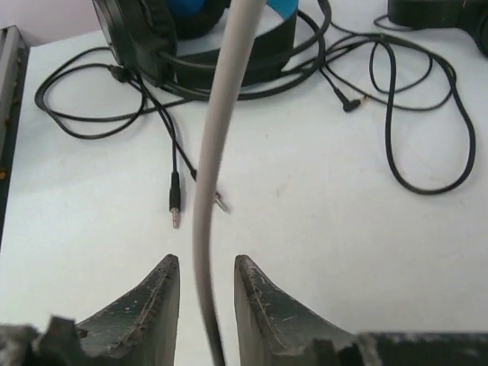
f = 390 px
Going sideways, which direction moves the gripper toward the slim black headphones at pixel (143, 31): right or left?

left

With a forward move of 12 cm, do the fingertips end up beyond where they'd be level with the slim black headphones at pixel (143, 31)?

no

